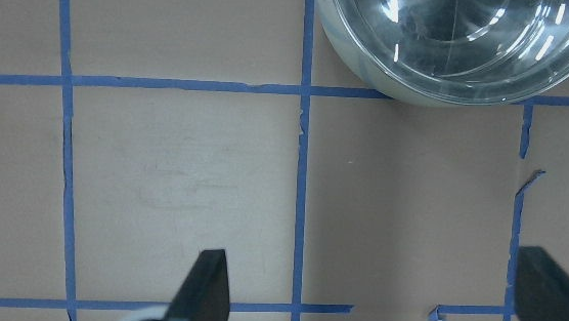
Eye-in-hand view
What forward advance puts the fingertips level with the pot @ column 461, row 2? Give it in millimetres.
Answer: 308 millimetres
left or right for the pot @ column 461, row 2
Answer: right
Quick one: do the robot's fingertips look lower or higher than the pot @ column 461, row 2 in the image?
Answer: lower
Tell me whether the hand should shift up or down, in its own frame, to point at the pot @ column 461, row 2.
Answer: up
